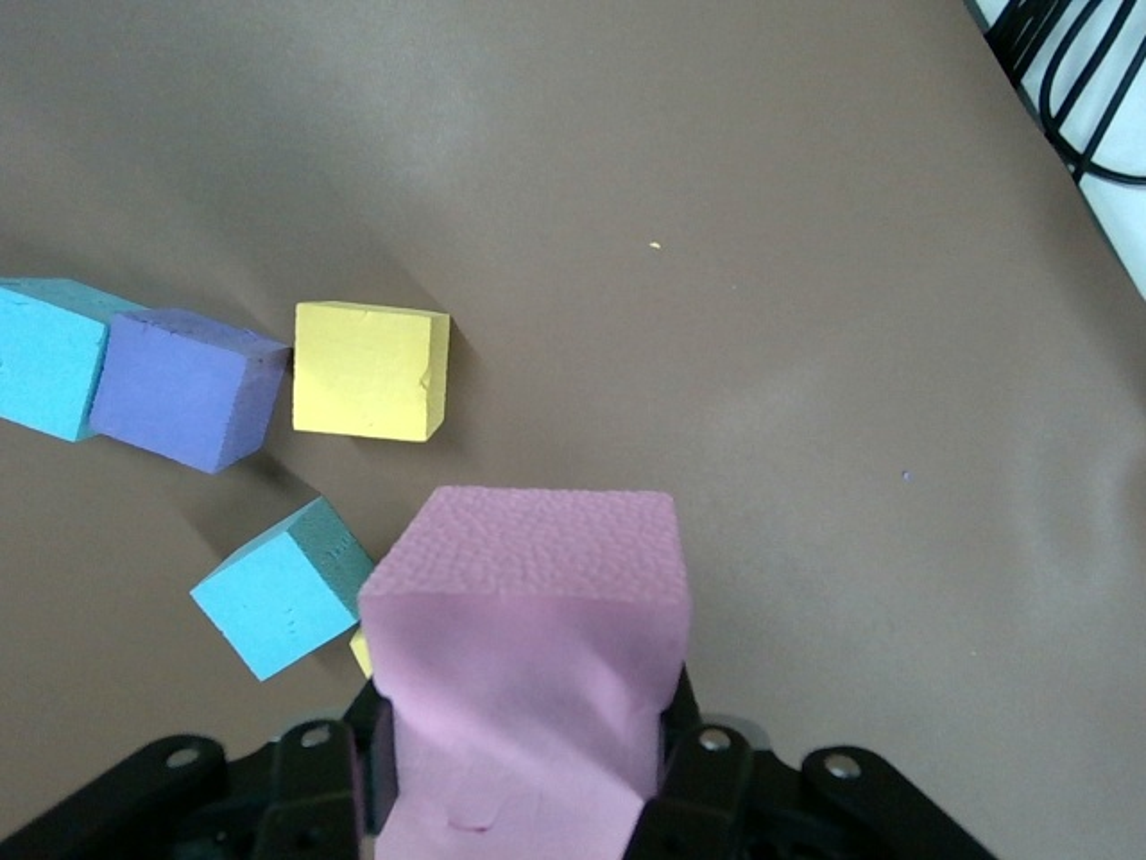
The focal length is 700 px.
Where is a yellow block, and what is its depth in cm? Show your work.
Position in the image: (367, 359)
Edges: (363, 436), (375, 306)
Size in pixels = sqrt((375 - 363)^2 + (436 - 306)^2) = 131 px
Real size ≈ 6.1 cm
Distance = focal length * real size / size in pixels = 700 * 6.1 / 131 = 32.6 cm
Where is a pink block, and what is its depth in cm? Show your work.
Position in the image: (527, 610)
Edges: (375, 673), (677, 673)
Size in pixels = 677 - 375 = 302 px
Real size ≈ 5.4 cm
Distance = focal length * real size / size in pixels = 700 * 5.4 / 302 = 12.5 cm
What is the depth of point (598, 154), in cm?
36.0
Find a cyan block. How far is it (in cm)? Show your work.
Position in the image: (280, 599)
Edges: (253, 541), (328, 640)
Size in pixels = sqrt((328 - 253)^2 + (640 - 541)^2) = 124 px
Real size ≈ 6.1 cm
Distance = focal length * real size / size in pixels = 700 * 6.1 / 124 = 34.4 cm
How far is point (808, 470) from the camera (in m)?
0.400
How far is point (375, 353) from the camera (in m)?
0.317
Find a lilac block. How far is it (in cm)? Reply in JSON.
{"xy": [188, 384], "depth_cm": 31.8}
